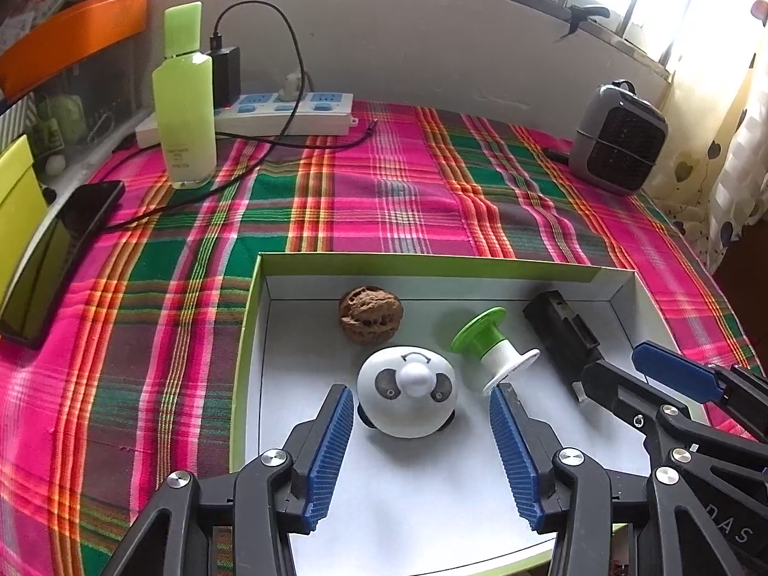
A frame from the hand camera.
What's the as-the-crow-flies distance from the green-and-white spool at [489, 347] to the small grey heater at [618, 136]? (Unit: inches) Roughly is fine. Roughly 13 in.
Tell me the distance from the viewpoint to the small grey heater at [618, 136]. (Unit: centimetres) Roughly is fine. That's 31 cm.
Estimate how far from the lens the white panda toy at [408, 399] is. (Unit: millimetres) Roughly 137 mm.
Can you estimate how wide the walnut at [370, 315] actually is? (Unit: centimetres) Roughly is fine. About 3 cm, judging by the image.
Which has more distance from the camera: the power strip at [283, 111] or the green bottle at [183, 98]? I'd go with the power strip.
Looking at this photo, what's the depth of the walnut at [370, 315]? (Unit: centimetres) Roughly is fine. Roughly 15 cm.
